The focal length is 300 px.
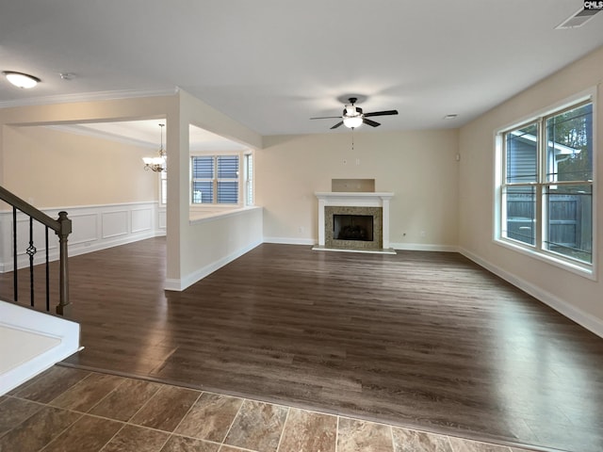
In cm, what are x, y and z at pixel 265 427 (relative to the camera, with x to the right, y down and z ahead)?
(-20, 112, 165)

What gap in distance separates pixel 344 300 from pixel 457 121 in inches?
179

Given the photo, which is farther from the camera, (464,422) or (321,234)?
(321,234)

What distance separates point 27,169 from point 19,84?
2.23 m

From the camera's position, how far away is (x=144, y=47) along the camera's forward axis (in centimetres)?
284

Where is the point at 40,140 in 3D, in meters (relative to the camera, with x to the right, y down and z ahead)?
(-4.66, -1.53, 5.28)

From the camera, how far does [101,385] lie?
1.98m

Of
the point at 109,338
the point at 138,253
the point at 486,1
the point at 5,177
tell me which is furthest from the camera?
the point at 138,253

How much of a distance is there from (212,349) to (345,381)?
1.13 metres

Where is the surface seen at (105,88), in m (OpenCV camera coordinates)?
(-2.58, -1.81, 3.87)

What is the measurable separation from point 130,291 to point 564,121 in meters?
5.70

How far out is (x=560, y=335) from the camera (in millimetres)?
2725

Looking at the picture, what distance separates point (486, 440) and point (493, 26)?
305 centimetres

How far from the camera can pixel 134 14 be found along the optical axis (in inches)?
91.4

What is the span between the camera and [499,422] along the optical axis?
168 cm

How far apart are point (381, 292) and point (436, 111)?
3.35m

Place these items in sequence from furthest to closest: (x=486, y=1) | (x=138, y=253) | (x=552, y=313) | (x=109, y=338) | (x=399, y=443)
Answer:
(x=138, y=253) → (x=552, y=313) → (x=109, y=338) → (x=486, y=1) → (x=399, y=443)

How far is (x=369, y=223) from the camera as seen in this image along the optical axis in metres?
7.21

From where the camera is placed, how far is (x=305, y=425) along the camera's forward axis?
1.66m

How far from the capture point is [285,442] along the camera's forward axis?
155 cm

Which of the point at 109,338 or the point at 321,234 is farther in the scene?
the point at 321,234

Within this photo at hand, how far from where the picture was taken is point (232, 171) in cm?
849

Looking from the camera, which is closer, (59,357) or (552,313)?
(59,357)
